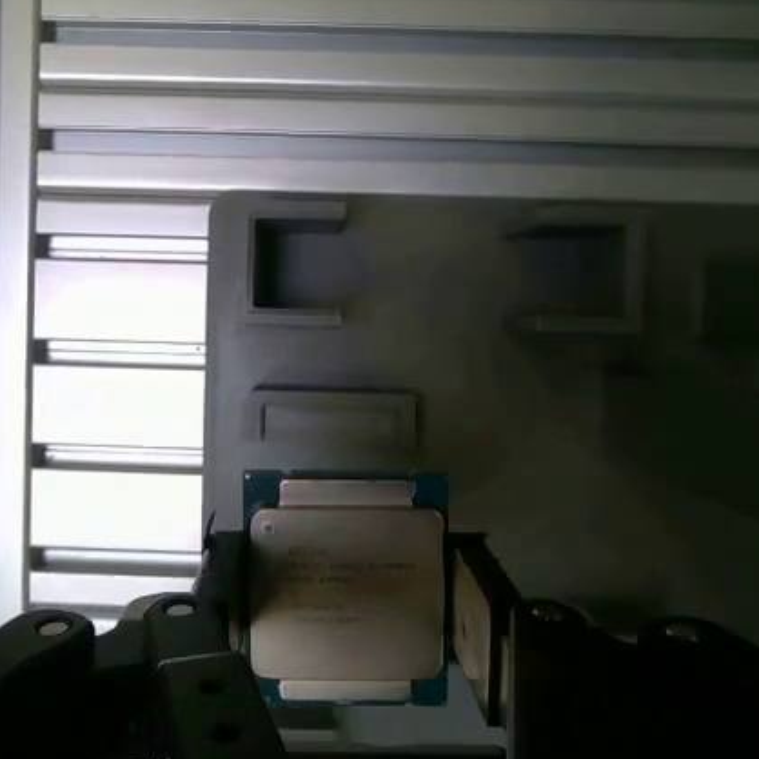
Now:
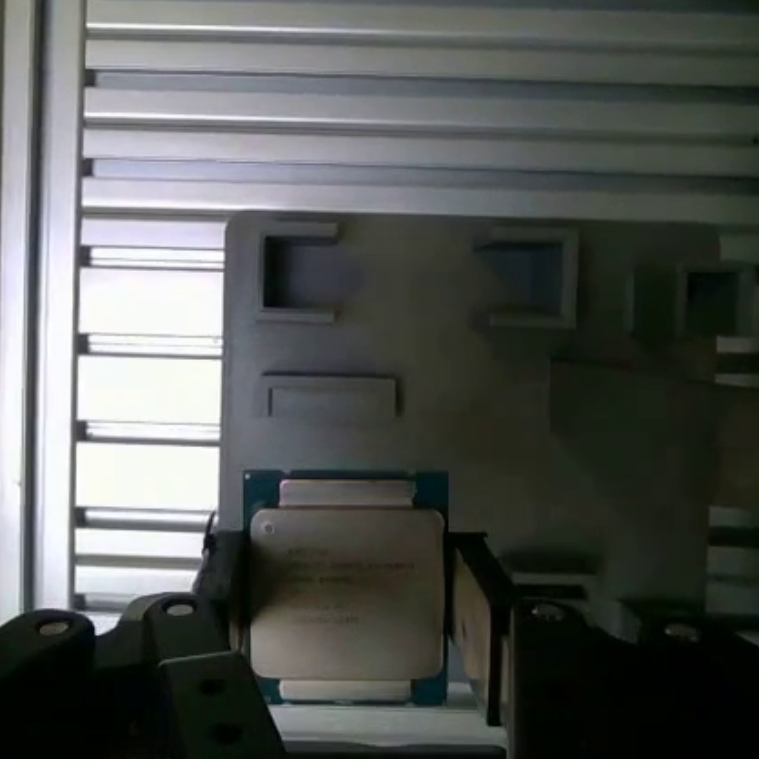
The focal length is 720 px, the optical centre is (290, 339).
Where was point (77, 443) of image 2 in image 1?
[33, 470]
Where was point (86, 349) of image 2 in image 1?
[44, 357]
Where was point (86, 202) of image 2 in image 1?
[42, 181]
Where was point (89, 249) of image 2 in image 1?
[47, 238]
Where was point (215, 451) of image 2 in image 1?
[196, 478]
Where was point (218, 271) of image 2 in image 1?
[201, 264]
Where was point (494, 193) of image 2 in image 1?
[534, 170]
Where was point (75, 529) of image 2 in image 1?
[30, 572]
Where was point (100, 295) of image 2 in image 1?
[60, 292]
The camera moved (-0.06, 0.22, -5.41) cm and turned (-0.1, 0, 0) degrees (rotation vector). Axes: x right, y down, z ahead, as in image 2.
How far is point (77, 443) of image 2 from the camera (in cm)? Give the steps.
In image 1: (33, 470)
Lens distortion: small
With the camera's turn undone = (33, 470) rotated by (0.1, 0, 0) degrees = (33, 469)
Disparity in x = 33 - 77 = -44 px
Pixels from centre = 33 - 290 = -257 px
Depth = (focal length · move right - pixels from centre · move ahead) / disparity = (720 · (-0.06) - (-257) · (-5.41)) / (-44) = (-43.2 - 1390.37) / (-44) = -1433.57 / (-44) = 32.6 cm
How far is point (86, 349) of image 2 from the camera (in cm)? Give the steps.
In image 1: (44, 357)
Lens distortion: small
With the camera's turn undone = (44, 357) rotated by (0.1, 0, 0) degrees = (44, 356)
Disparity in x = 44 - 86 = -42 px
Pixels from centre = 44 - 290 = -246 px
Depth = (focal length · move right - pixels from centre · move ahead) / disparity = (720 · (-0.06) - (-246) · (-5.41)) / (-42) = (-43.2 - 1330.86) / (-42) = -1374.06 / (-42) = 32.7 cm
